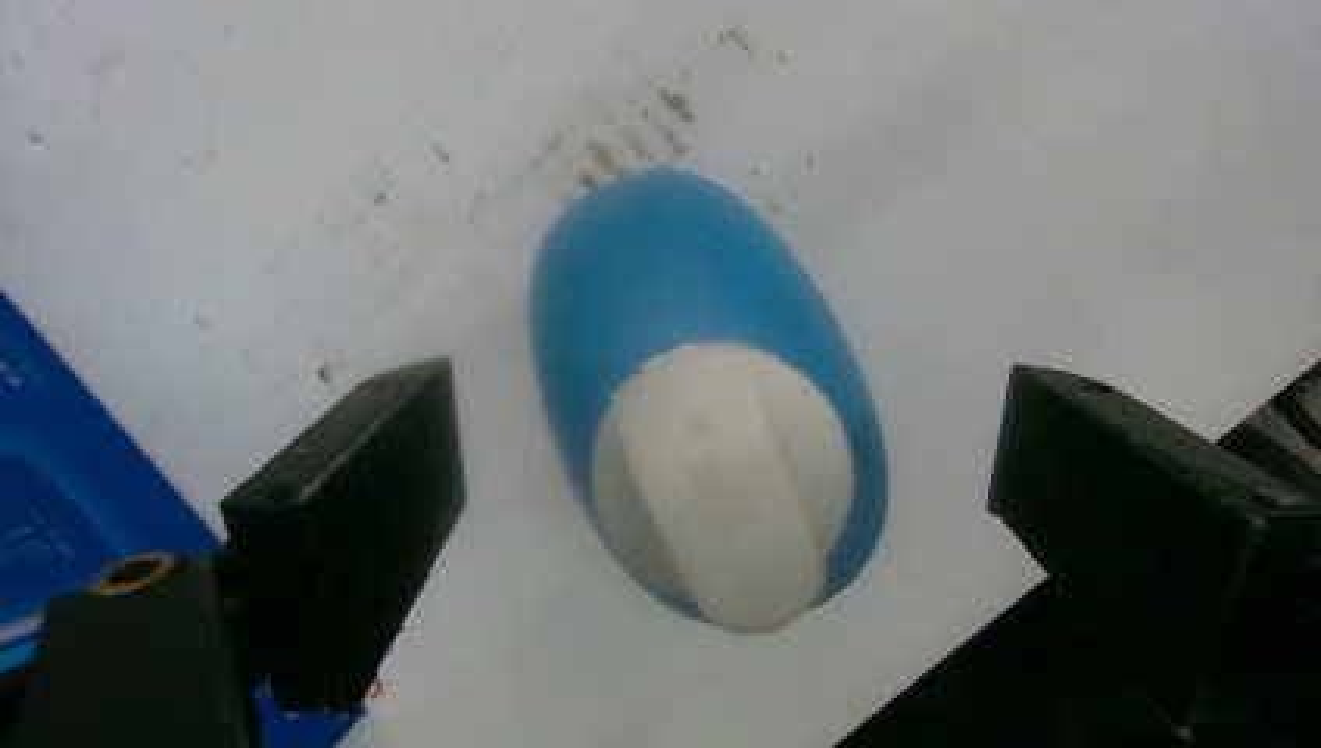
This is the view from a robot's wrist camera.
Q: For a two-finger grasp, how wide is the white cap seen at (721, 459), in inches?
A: It's about 1.2 inches across.
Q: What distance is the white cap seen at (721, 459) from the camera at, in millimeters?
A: Looks like 76 millimeters.
